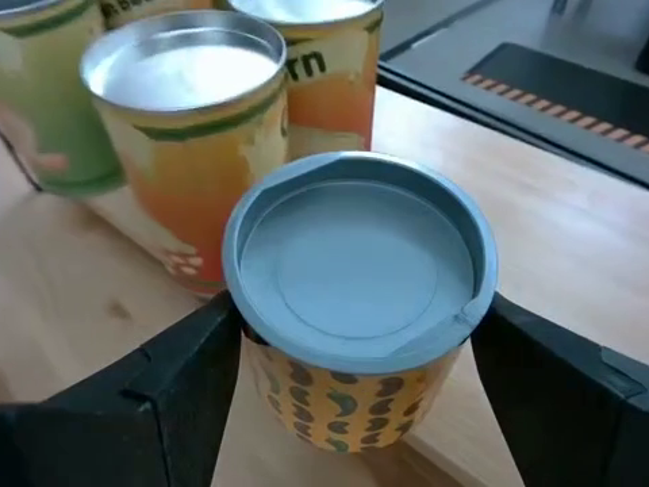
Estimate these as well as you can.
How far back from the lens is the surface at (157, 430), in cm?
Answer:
roughly 6.2 cm
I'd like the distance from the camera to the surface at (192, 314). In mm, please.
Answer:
roughly 92 mm
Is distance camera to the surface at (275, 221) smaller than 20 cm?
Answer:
yes
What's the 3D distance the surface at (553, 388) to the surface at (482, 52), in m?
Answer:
roughly 2.309 m
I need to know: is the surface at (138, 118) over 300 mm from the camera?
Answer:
no
